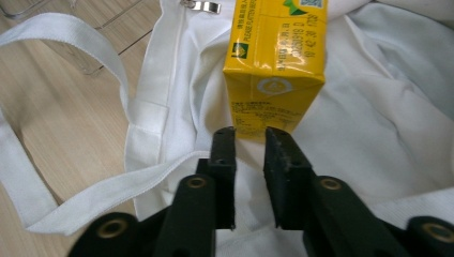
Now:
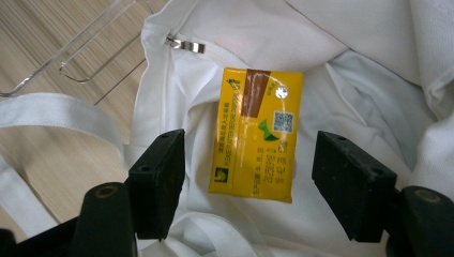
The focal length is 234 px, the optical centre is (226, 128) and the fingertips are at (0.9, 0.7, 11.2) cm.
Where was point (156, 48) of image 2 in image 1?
[172, 4]
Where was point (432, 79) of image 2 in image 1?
out of view
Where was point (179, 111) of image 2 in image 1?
[190, 59]
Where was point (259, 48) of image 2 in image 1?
out of view
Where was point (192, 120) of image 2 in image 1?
[204, 64]
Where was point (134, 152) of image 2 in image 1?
[139, 107]
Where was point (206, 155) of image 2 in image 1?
[217, 101]
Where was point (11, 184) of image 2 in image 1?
[3, 140]
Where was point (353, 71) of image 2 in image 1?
[375, 28]
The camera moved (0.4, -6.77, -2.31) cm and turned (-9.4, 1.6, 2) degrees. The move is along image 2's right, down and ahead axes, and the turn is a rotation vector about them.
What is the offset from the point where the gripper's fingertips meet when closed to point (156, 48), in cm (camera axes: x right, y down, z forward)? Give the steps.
Same point in image 1: (172, 4)
Lens distortion: small
With the camera's turn undone = (172, 4) rotated by (9.4, -1.6, -2) degrees = (153, -49)
Disparity in y = -49 - 48 = -97 px
Pixels from centre = -49 - 128 = -177 px
Depth = (focal length * move down - pixels from centre * move ahead) / disparity = (234 * (-6.77) - (-177) * (-2.31)) / (-97) = (-1584.18 - 408.87) / (-97) = -1993.05 / (-97) = 20.5 cm
Right of the camera = (x - centre x) * depth / focal length = (156 - 226) * 20.5 / 234 = -6.1 cm
Down from the camera = (y - centre y) * depth / focal length = (48 - 128) * 20.5 / 234 = -7.0 cm
Offset = (right, down, depth) - fingertips = (-6.1, -7.0, 20.5) - (0.9, 0.7, 11.2) = (-7.0, -7.7, 9.3) cm
Between the fingers? no
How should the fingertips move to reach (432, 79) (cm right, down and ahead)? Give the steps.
Same point in image 1: out of view, so can't triangulate
Depth by eye ≈ 12.4 cm
Right of the camera = (x - centre x) * depth / focal length = (432 - 226) * 12.4 / 234 = 10.9 cm
Down from the camera = (y - centre y) * depth / focal length = (79 - 128) * 12.4 / 234 = -2.6 cm
Offset = (right, down, depth) - fingertips = (10.9, -2.6, 12.4) - (0.9, 0.7, 11.2) = (10.0, -3.3, 1.2) cm
Between the fingers? no
